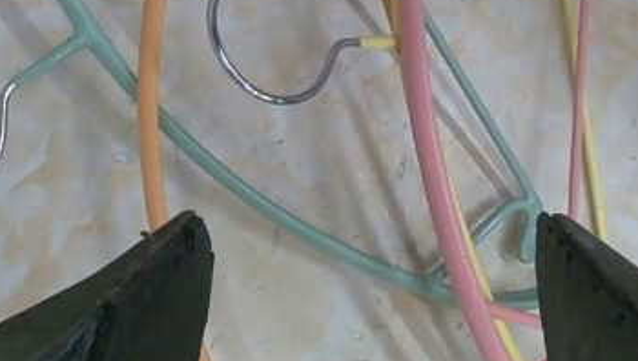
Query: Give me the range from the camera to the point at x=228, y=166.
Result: 32.2 centimeters
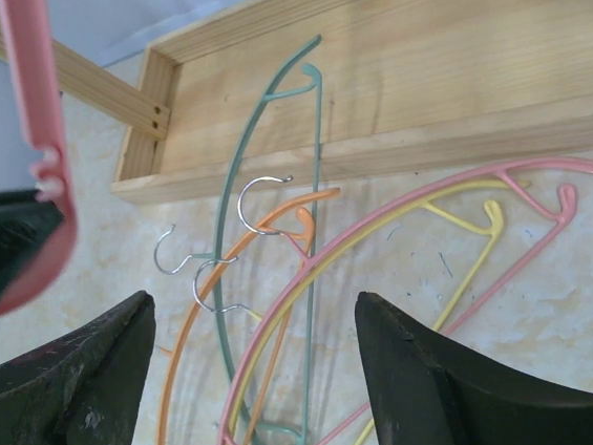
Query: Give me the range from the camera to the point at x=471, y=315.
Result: 36.0 centimeters
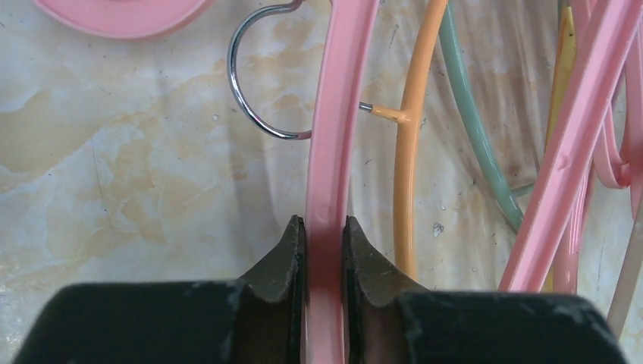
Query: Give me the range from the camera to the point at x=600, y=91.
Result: 12.3 centimeters
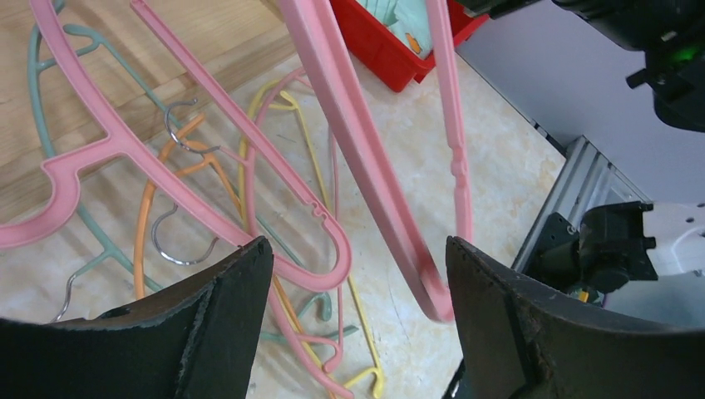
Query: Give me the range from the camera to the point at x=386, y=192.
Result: 11.7 centimeters
